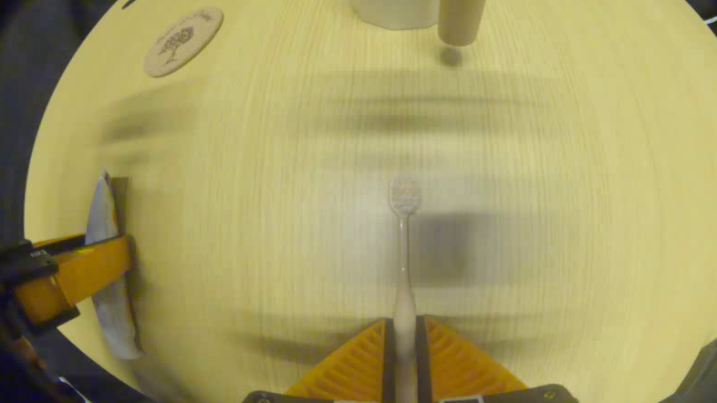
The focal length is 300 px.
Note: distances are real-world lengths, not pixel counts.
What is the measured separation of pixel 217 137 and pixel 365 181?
0.110m

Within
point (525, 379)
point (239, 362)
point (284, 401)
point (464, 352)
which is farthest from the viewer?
point (239, 362)

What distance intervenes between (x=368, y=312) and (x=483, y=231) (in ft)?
0.258

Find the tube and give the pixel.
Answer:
(115, 321)

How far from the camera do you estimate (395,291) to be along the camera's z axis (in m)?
0.148

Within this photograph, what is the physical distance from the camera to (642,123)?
0.420 feet

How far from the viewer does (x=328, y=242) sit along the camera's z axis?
15.7 centimetres

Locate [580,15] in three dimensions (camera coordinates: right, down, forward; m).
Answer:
(0.183, -0.186, 0.146)

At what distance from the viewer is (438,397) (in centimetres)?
7.3

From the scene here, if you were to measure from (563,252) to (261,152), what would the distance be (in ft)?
0.624

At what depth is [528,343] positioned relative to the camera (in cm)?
12.9

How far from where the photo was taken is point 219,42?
198mm

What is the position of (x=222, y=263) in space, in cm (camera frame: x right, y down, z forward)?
(-8.7, 4.3, 16.7)

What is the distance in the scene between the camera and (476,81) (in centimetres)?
15.5

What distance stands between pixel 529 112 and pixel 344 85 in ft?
0.379

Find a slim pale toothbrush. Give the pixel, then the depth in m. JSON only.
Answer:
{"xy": [404, 261], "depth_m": 0.149}

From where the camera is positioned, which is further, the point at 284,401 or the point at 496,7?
the point at 496,7

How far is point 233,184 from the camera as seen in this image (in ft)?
0.567

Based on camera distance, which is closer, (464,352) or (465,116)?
(464,352)
